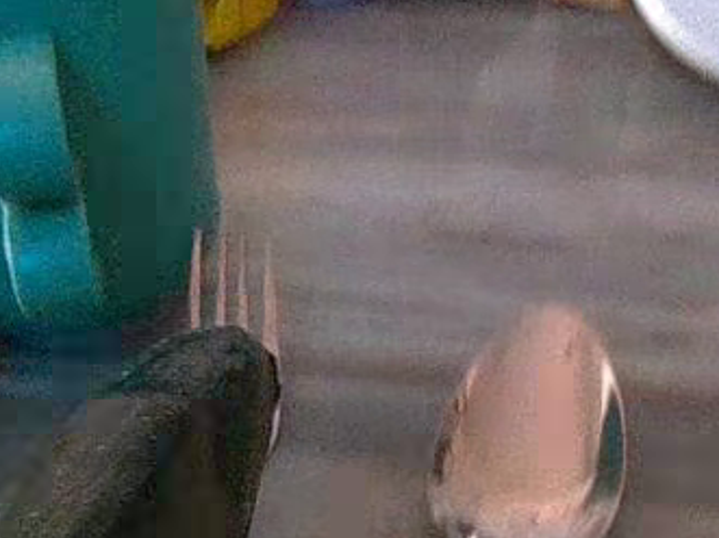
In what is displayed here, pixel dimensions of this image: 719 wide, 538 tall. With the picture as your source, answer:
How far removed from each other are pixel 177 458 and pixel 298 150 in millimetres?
247

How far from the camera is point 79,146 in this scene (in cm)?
17.9

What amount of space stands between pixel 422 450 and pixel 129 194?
0.082 metres

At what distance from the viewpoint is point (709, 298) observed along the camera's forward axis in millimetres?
234

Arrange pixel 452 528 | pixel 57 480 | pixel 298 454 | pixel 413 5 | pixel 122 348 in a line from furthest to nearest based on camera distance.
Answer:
1. pixel 413 5
2. pixel 122 348
3. pixel 298 454
4. pixel 452 528
5. pixel 57 480

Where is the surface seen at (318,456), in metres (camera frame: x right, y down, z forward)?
(-0.008, 0.039, 0.181)

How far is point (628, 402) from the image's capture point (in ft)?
0.639

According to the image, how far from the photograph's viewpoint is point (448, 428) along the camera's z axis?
0.573 ft

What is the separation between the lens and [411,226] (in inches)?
10.52

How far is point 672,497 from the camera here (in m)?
0.169

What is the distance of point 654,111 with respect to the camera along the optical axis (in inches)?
14.05

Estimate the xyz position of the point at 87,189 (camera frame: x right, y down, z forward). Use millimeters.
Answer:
(-53, -15, 183)

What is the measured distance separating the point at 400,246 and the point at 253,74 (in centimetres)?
15.2

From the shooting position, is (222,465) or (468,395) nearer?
(222,465)

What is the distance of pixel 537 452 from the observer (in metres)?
0.162

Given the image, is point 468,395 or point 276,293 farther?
point 276,293

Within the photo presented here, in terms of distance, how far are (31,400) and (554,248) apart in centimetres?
14.6
